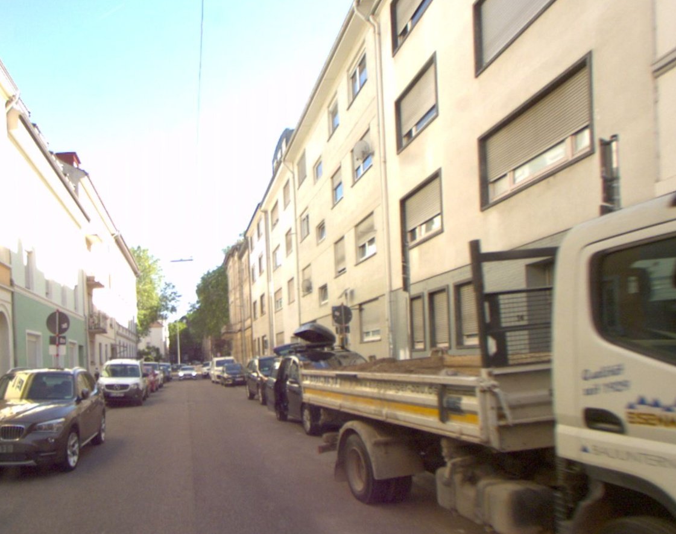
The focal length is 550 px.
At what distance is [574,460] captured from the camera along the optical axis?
309 centimetres

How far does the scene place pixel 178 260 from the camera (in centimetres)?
3032

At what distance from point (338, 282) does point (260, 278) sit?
2090 cm

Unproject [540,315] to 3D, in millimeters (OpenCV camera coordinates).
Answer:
(1171, 337, 3893)

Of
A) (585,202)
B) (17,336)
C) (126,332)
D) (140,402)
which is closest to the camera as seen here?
(585,202)

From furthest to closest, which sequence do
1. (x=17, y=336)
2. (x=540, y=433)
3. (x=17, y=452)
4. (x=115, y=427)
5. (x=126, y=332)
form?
1. (x=126, y=332)
2. (x=17, y=336)
3. (x=115, y=427)
4. (x=17, y=452)
5. (x=540, y=433)

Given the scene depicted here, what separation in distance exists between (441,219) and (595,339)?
1155cm

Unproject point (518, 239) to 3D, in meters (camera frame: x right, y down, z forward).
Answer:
(3.03, -0.39, 11.54)

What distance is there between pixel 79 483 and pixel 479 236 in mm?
9374

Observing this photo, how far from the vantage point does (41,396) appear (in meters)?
9.36

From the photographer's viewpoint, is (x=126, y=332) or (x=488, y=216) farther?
(x=126, y=332)

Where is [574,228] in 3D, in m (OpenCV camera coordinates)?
(3.43, -0.48, 10.13)

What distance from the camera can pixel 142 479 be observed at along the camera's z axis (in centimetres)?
697

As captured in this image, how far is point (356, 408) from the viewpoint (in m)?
5.60

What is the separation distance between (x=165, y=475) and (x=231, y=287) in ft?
189

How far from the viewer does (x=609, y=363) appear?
2.96m

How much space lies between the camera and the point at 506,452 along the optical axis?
3719 millimetres

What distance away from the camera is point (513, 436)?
3.78 m

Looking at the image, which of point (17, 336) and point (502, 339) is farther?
point (17, 336)

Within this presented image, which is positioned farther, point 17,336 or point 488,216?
point 17,336

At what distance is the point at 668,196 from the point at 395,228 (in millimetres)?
8994

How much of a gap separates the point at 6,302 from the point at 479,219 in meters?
13.5

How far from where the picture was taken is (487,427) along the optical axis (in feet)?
12.2
